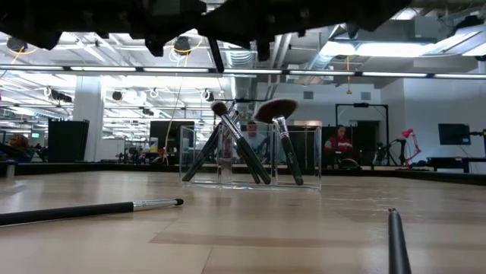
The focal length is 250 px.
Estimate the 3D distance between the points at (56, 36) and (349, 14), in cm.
41.0
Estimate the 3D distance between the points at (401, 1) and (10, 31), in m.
0.49
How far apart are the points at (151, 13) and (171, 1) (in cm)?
3.2
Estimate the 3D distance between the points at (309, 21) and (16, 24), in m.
0.37
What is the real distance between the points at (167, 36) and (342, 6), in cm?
23.2
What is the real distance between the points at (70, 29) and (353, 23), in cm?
35.9
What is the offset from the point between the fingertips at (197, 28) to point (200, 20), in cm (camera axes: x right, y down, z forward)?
0.7, -0.6, -1.1
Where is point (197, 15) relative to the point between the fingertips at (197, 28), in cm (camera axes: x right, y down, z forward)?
0.1, -1.8, 0.1
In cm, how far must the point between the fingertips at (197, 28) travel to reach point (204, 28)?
2.0
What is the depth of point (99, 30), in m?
0.32
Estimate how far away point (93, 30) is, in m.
0.32
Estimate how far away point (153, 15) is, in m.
0.29
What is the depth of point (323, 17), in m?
0.31
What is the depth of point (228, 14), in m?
0.32
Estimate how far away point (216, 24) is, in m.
0.32
